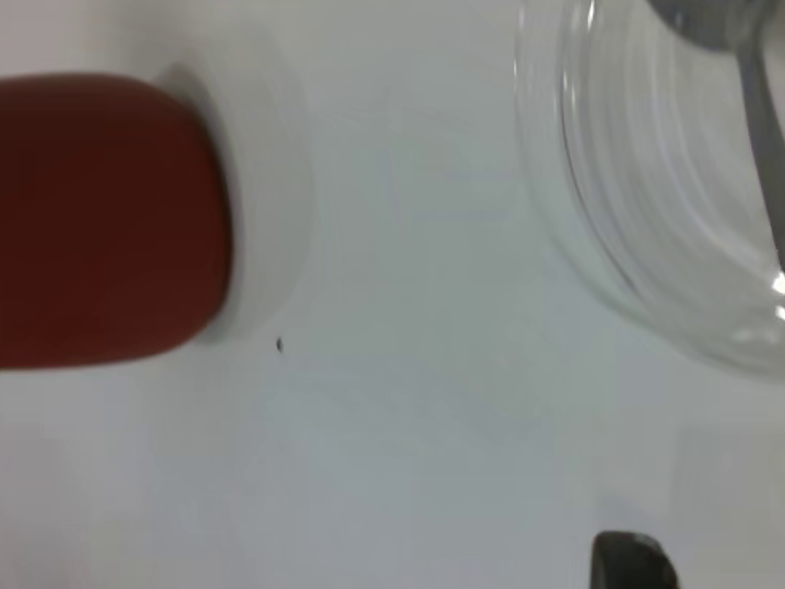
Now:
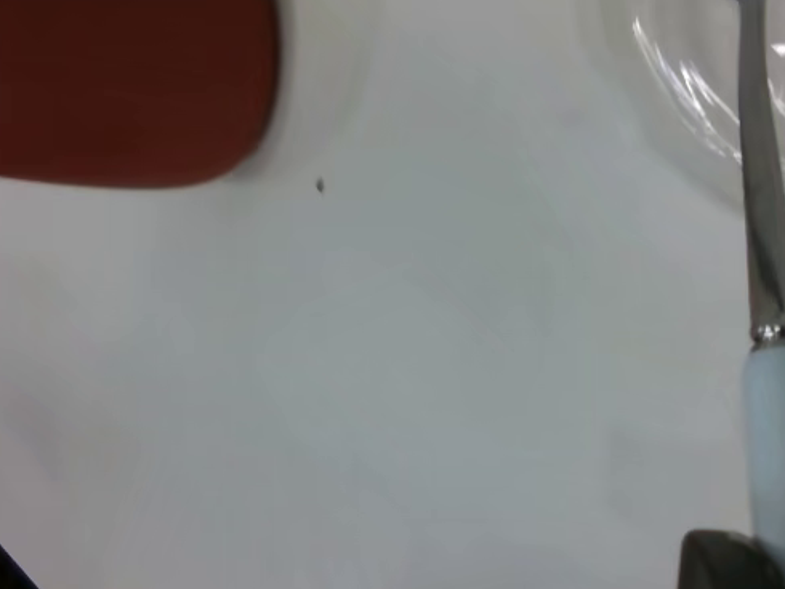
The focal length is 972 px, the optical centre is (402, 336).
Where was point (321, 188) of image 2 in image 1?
[280, 346]
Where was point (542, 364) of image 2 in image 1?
[498, 513]
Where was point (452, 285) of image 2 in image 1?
[407, 437]
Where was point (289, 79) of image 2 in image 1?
[241, 245]
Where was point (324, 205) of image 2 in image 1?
[286, 359]
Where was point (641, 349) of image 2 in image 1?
[586, 495]
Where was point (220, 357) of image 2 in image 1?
[206, 518]
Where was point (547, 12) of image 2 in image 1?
[458, 173]
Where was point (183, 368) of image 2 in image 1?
[174, 531]
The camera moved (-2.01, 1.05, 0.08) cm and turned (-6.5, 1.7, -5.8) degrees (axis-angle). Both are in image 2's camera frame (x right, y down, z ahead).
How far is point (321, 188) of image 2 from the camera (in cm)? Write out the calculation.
In image 1: (280, 346)
Lens distortion: small
With the camera's turn undone = (280, 346) rotated by (6.5, -1.7, 5.8) degrees = (255, 221)
Shift in x = 255 − 321 = -66 px
Pixels from centre = 255 − 402 = -147 px
Depth = (focal length × move right − pixels from centre × move ahead) ÷ shift = (972 × (-2.01) − (-147) × 0.08) ÷ (-66) = (-1953.72 − (-11.76)) ÷ (-66) = -1941.96 ÷ (-66) = 29.4 cm
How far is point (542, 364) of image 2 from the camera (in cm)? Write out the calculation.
In image 1: (498, 513)
Lens distortion: small
With the camera's turn undone = (498, 513) rotated by (6.5, -1.7, 5.8) degrees = (455, 408)
Shift in x = 455 − 542 = -87 px
Pixels from centre = 455 − 402 = 53 px
Depth = (focal length × move right − pixels from centre × move ahead) ÷ shift = (972 × (-2.01) − 53 × 0.08) ÷ (-87) = (-1953.72 − 4.24) ÷ (-87) = -1957.96 ÷ (-87) = 22.5 cm
